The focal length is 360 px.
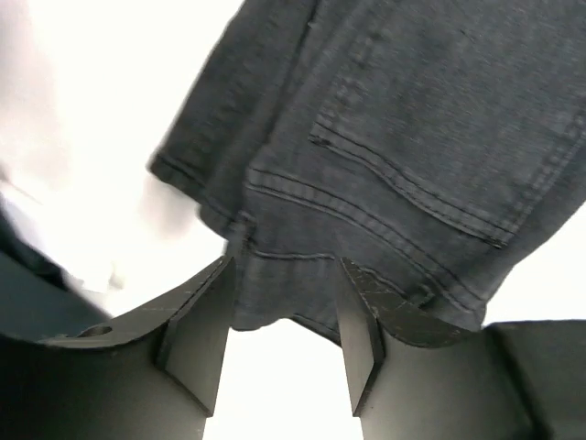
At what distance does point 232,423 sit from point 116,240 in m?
0.199

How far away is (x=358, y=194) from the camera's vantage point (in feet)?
0.671

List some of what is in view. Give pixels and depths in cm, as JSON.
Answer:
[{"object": "back pocket", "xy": [412, 174], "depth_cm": 18.7}]

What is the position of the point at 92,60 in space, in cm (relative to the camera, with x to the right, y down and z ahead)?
(-16.1, -13.0, 28.0)

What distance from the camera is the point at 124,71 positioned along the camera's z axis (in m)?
0.273

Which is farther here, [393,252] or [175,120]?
[175,120]

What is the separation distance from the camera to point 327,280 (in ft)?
0.740

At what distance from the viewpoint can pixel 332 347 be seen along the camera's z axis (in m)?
0.277

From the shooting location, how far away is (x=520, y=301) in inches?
8.96

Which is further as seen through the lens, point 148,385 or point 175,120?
point 175,120

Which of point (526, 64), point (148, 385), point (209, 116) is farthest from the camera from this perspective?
point (209, 116)

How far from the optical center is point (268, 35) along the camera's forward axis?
0.230 meters

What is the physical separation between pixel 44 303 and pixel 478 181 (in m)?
0.343

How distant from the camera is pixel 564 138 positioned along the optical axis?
0.167 meters

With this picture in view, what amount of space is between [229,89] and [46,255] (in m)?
0.226

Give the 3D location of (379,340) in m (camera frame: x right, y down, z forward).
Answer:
(0.017, 0.023, 0.071)

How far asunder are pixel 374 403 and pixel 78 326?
12.45 inches

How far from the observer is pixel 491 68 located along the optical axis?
16.0 cm
